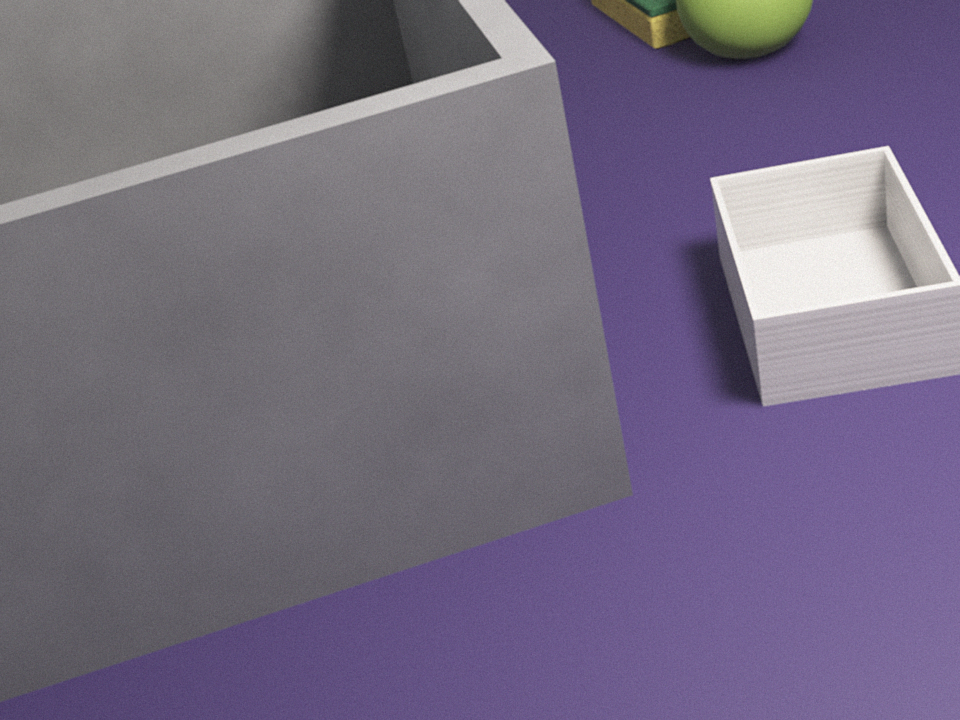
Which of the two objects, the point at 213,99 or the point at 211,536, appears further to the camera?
the point at 213,99

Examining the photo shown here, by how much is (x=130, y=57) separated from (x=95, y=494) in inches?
10.04

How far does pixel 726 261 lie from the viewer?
60.9 centimetres

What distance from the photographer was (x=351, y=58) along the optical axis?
26.51 inches

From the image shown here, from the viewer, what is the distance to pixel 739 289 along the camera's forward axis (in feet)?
1.863

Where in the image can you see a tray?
(830, 258)

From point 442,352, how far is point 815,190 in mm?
225

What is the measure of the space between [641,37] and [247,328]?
0.462 meters

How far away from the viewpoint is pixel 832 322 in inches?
20.86

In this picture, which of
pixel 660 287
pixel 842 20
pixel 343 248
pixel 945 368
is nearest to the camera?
pixel 343 248

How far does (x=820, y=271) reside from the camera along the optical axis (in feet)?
2.008

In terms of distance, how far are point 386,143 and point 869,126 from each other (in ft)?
1.181

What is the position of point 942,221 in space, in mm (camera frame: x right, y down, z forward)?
(200, -60, 630)

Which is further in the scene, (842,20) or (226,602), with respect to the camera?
(842,20)

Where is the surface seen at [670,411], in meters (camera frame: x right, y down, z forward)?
(0.073, 0.020, 0.560)

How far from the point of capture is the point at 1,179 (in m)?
0.662

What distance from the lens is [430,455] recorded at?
1.617 ft

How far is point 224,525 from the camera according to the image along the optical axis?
0.487 m
